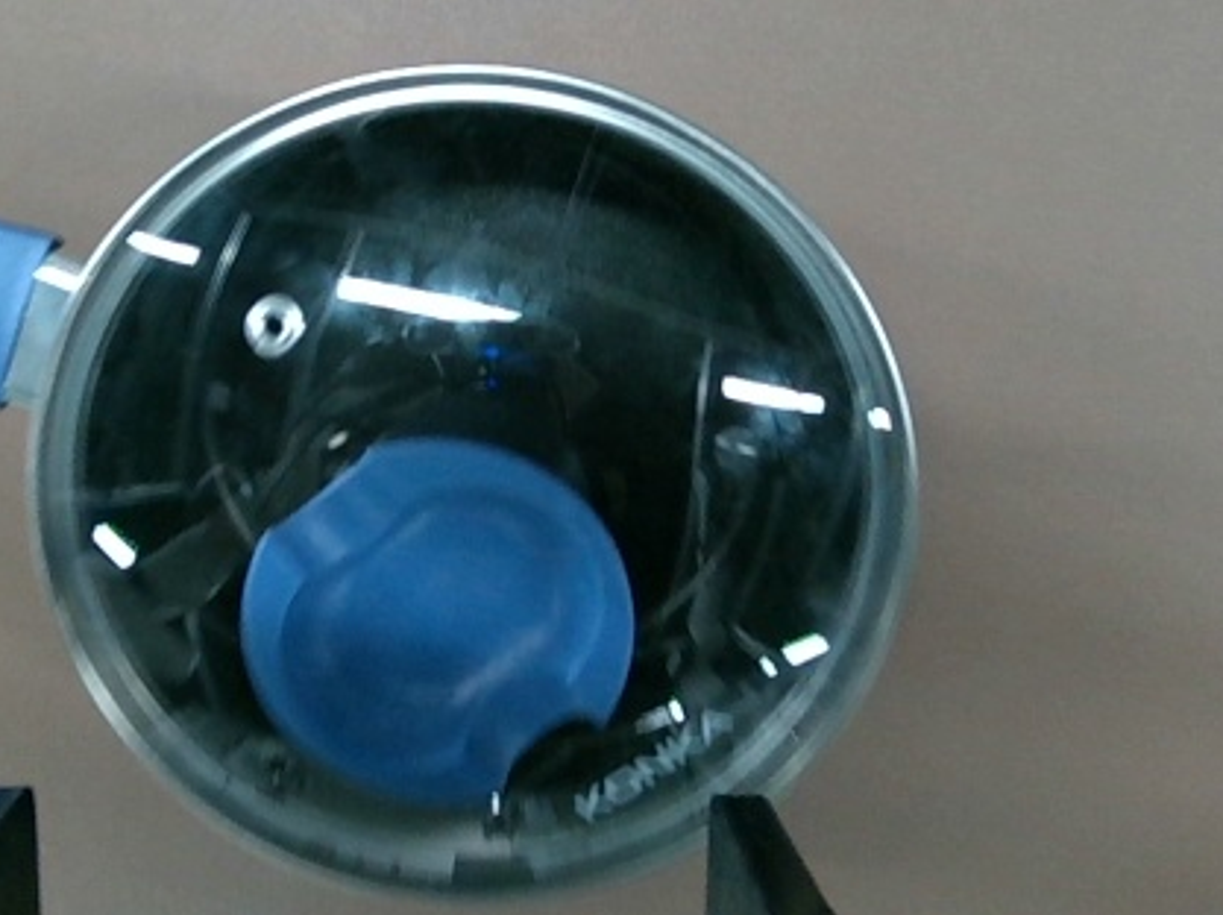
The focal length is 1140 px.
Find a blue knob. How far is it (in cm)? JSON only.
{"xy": [435, 608], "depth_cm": 17.8}
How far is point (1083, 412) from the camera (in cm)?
29.5
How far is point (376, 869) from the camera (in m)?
0.238
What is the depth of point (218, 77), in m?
0.290
